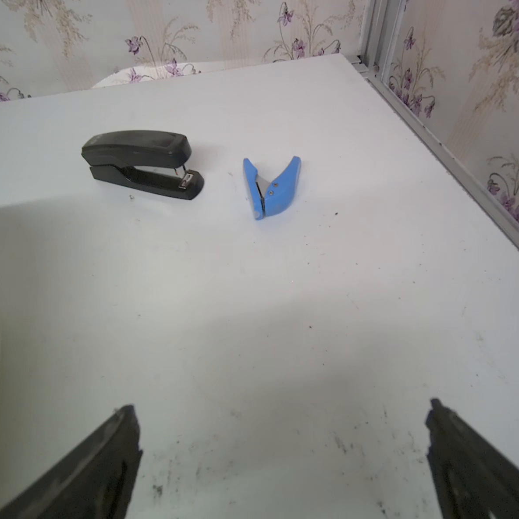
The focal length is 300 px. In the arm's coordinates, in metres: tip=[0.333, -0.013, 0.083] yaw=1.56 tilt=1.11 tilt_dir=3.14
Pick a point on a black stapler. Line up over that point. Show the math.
Black stapler: pixel (139, 160)
Going straight down, the gripper lands at: (278, 451)
Offset right in the picture ~ -0.118 m
Offset up in the picture ~ 0.191 m
Picture right, in the arm's axes = (cos(yaw), sin(yaw)) = (cos(1.56), sin(1.56)) = (0.011, 1.000)
Picture up, in the arm's axes = (-sin(yaw), cos(yaw)) = (-1.000, 0.011)
Move = offset right * picture right + offset up * picture up = -0.118 * (0.011, 1.000) + 0.191 * (-1.000, 0.011) = (-0.192, -0.116) m
New position = tip + move = (0.333, -0.013) + (-0.192, -0.116) = (0.141, -0.129) m
Distance to move = sqrt((-0.192)**2 + (-0.116)**2) = 0.224 m
Lined up to begin with (within 0.02 m)? 0.224 >= 0.02, so no
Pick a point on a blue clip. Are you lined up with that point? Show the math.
Blue clip: pixel (271, 196)
Going straight down, the gripper lands at: (278, 451)
Offset right in the picture ~ -0.007 m
Offset up in the picture ~ 0.163 m
Picture right, in the arm's axes = (cos(yaw), sin(yaw)) = (cos(1.56), sin(1.56)) = (0.011, 1.000)
Picture up, in the arm's axes = (-sin(yaw), cos(yaw)) = (-1.000, 0.011)
Move = offset right * picture right + offset up * picture up = -0.007 * (0.011, 1.000) + 0.163 * (-1.000, 0.011) = (-0.163, -0.005) m
New position = tip + move = (0.333, -0.013) + (-0.163, -0.005) = (0.170, -0.018) m
Distance to move = sqrt((-0.163)**2 + (-0.005)**2) = 0.163 m
Lined up (within 0.02 m)? 0.163 >= 0.02, so no
